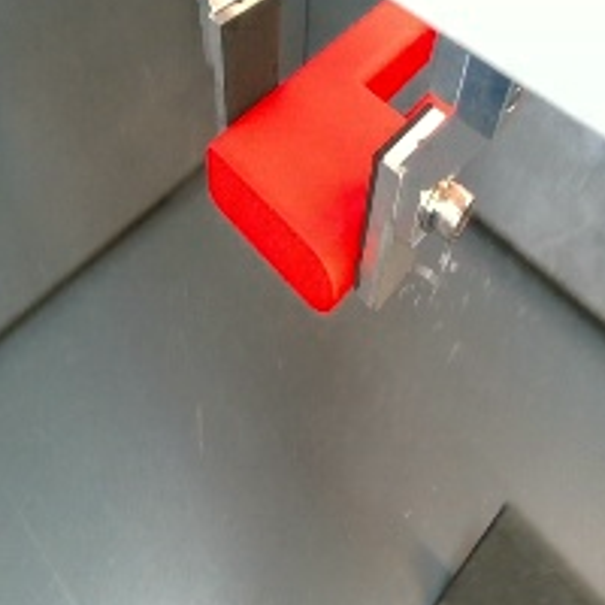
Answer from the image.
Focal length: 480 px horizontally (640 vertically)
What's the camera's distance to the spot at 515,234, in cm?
27.2 centimetres from the camera.

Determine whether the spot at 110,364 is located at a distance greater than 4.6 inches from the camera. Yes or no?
yes

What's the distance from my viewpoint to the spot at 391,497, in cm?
Around 21.5 centimetres.

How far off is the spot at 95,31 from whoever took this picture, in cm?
I'd estimate 23.5 centimetres.

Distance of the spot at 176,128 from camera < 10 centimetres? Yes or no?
no

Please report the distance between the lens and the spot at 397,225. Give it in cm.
About 11.6 centimetres.

